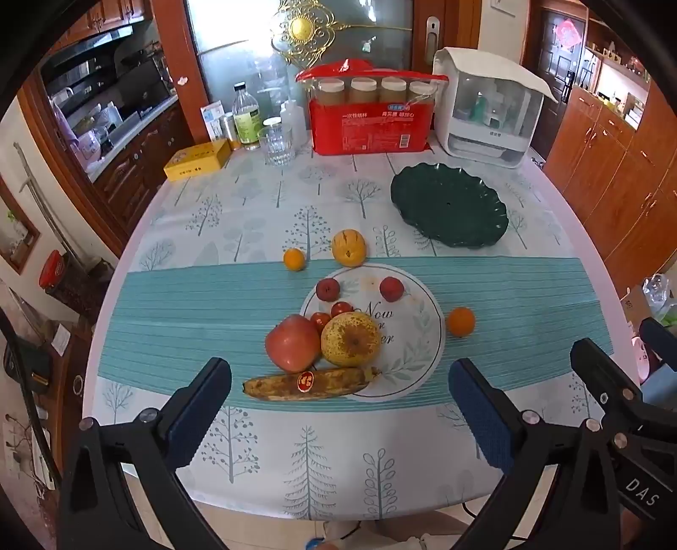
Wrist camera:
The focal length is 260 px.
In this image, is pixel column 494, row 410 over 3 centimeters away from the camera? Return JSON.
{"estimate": true}
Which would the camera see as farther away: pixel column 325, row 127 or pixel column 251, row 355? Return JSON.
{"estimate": "pixel column 325, row 127"}
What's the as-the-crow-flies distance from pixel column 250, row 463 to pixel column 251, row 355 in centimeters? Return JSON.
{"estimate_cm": 14.5}
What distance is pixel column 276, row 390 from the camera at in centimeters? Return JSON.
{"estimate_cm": 26.7}
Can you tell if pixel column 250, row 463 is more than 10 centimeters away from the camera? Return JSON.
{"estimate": true}
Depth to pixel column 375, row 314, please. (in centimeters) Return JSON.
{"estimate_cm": 35.1}
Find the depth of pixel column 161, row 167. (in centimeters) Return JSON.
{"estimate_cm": 136.6}
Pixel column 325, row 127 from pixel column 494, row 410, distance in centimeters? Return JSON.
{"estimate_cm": 57.7}
